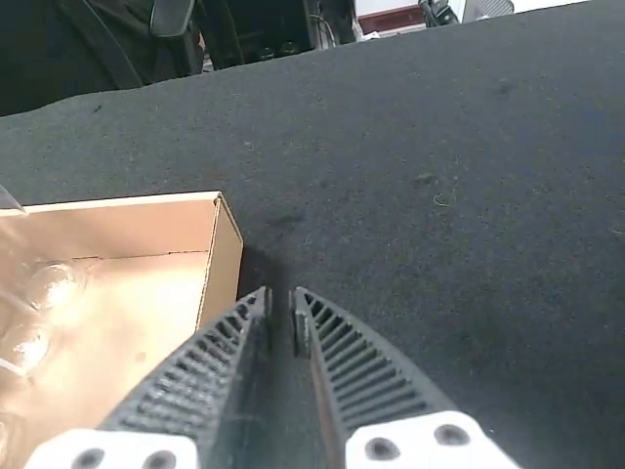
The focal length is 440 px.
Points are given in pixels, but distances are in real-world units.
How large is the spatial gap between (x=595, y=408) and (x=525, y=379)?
30mm

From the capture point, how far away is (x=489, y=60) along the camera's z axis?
334mm

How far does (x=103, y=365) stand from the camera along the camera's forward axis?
25.5 centimetres

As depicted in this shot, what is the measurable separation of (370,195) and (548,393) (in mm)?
145

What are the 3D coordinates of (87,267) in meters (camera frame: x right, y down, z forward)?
(-0.146, 0.024, 0.298)

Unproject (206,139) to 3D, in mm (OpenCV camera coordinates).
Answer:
(-78, -72, 349)

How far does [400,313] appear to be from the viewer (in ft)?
0.783

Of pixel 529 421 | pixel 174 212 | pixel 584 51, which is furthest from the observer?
pixel 584 51

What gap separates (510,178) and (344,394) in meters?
0.225

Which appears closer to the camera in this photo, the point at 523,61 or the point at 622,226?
the point at 622,226

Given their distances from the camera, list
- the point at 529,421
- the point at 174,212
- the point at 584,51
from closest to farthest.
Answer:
the point at 529,421 → the point at 174,212 → the point at 584,51

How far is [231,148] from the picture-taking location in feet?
1.107

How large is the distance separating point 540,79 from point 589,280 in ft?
0.514

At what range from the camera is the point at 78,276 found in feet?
0.967

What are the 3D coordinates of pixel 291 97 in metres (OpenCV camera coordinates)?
(-0.012, -0.107, 0.357)

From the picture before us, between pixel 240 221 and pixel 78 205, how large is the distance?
0.315ft

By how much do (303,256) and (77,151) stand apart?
229mm

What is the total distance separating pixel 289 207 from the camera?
29.4 centimetres

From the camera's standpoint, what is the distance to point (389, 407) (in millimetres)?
89

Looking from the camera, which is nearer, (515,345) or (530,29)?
(515,345)

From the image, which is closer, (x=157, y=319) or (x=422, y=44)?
(x=157, y=319)

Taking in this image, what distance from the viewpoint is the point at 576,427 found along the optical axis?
19.5cm

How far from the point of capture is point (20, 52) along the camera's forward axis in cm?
55.6
